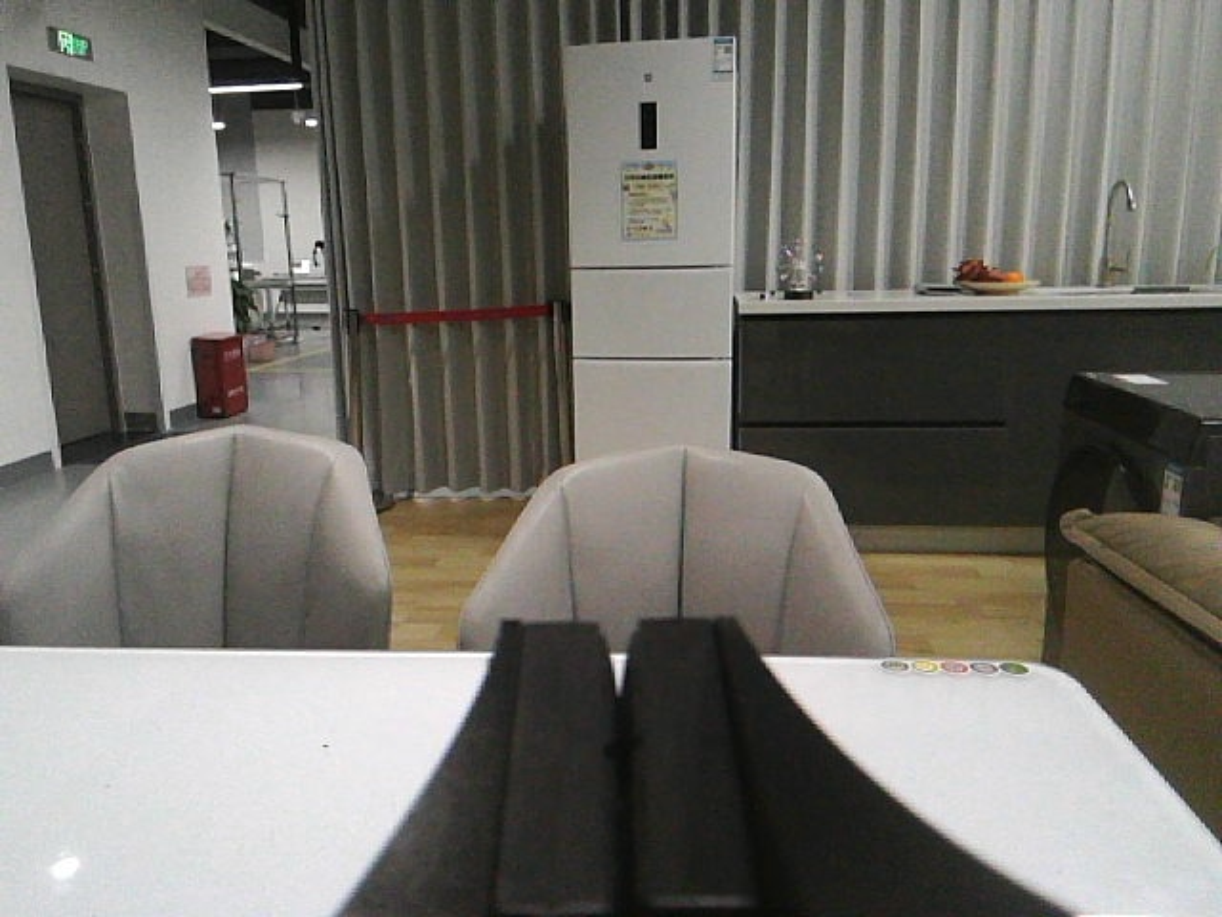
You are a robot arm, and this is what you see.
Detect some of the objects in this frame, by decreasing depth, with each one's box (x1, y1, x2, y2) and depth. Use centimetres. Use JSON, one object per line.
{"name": "plate of fruit", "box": [955, 258, 1039, 294], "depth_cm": 306.7}
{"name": "black washing machine", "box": [1043, 373, 1222, 663], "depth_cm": 180.3}
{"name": "beige upholstered chair", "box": [0, 426, 391, 650], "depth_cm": 124.9}
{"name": "beige upholstered chair", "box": [460, 447, 894, 657], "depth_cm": 110.3}

